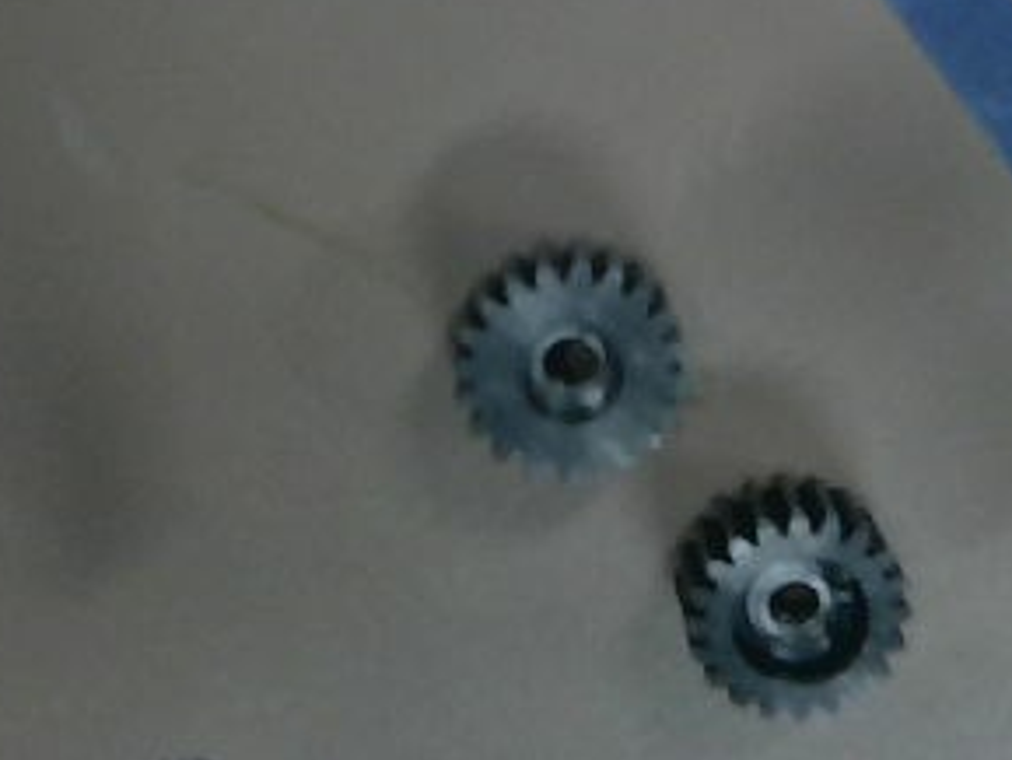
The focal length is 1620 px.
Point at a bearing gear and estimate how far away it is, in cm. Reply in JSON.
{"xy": [786, 572], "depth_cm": 15.8}
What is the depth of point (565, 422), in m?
0.151
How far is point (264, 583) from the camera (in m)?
0.162
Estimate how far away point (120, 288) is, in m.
0.156
